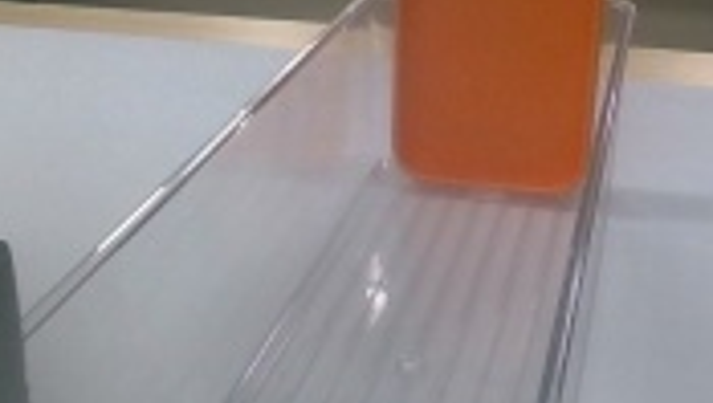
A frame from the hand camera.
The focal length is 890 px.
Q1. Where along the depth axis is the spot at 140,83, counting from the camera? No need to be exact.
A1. 46cm

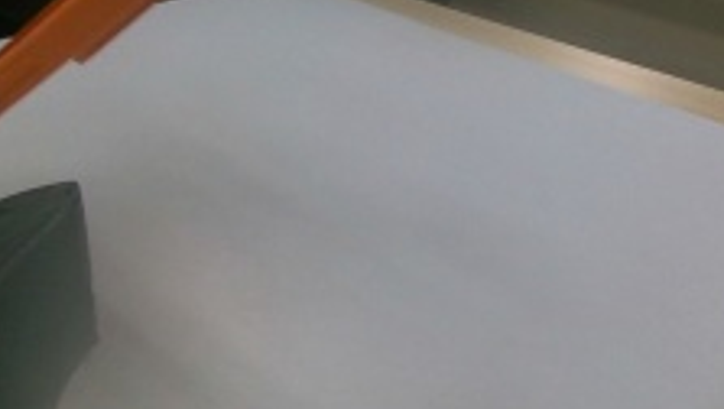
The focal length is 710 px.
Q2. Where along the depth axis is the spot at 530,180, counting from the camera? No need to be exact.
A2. 36cm

